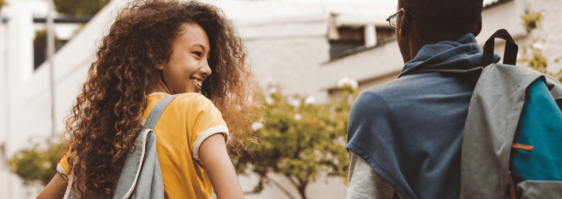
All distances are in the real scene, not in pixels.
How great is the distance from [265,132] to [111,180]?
417cm

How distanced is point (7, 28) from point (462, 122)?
81.1ft

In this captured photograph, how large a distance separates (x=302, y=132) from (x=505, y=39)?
14.9 feet

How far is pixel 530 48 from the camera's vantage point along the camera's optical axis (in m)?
4.71

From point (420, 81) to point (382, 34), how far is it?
6.99m

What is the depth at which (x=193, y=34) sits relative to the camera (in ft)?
6.60

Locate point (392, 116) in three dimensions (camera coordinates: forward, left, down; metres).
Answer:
(1.49, -0.26, 0.04)

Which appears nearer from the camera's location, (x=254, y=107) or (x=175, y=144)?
(x=175, y=144)

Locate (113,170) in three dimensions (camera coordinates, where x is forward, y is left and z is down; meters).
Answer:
(1.74, 0.48, 0.20)

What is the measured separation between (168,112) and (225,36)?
48cm

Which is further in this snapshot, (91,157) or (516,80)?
(91,157)

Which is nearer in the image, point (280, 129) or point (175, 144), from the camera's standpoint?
point (175, 144)

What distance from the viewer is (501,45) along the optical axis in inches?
209

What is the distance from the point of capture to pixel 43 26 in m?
39.3

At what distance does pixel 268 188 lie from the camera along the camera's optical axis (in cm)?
770

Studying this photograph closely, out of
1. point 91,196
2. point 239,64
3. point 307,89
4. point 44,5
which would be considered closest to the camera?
point 91,196

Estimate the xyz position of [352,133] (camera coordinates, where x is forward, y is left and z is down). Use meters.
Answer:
(1.57, -0.18, 0.08)

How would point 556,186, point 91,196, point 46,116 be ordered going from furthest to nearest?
point 46,116, point 91,196, point 556,186

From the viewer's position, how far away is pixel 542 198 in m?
1.33

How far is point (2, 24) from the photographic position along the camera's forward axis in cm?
2425

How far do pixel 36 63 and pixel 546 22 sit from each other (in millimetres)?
36756

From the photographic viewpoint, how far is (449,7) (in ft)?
5.26

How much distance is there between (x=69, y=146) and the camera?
2.03m
